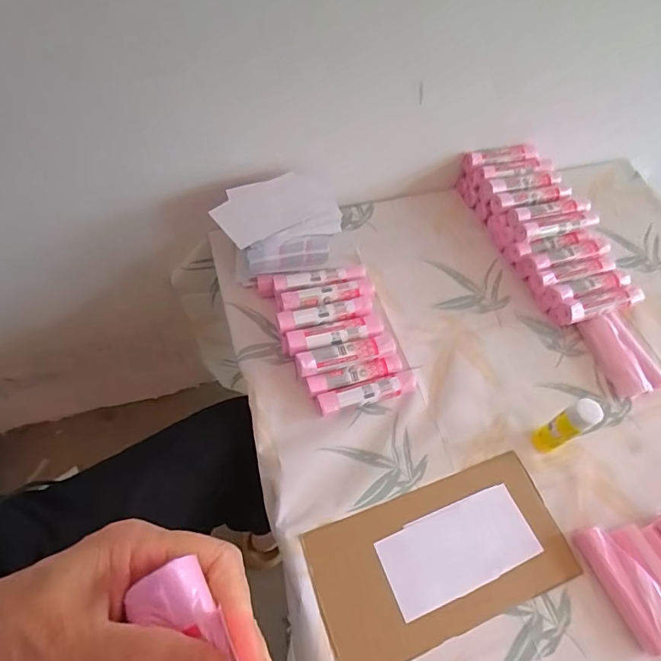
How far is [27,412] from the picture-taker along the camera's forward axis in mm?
937

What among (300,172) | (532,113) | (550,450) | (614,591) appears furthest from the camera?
(532,113)

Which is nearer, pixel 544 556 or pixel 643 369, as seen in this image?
pixel 544 556

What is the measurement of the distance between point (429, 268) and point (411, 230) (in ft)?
0.239

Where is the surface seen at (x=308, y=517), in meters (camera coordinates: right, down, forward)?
(-0.023, 0.199, 0.503)

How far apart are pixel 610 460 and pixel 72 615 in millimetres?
577

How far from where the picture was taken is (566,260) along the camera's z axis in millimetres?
653

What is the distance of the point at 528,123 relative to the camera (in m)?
0.791

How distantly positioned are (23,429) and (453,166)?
96.4cm

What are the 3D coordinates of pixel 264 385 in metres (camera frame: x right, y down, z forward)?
(-0.081, 0.067, 0.580)

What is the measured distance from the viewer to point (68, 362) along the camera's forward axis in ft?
2.819

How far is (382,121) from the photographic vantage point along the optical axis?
60.4 cm

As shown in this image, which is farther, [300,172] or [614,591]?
[300,172]

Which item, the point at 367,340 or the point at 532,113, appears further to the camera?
the point at 532,113

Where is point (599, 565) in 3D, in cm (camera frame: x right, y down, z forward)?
(27.5, 24.0, 48.2)

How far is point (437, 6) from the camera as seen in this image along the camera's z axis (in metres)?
0.495

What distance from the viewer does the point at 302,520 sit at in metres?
0.500

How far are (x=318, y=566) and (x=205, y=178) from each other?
481 millimetres

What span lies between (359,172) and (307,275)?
7.31 inches

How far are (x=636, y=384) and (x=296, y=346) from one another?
42.0cm

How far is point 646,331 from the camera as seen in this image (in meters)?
0.651

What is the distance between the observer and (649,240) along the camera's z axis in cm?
73.6

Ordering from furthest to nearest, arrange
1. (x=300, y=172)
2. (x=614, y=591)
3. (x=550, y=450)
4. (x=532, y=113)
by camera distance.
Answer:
(x=532, y=113), (x=300, y=172), (x=550, y=450), (x=614, y=591)
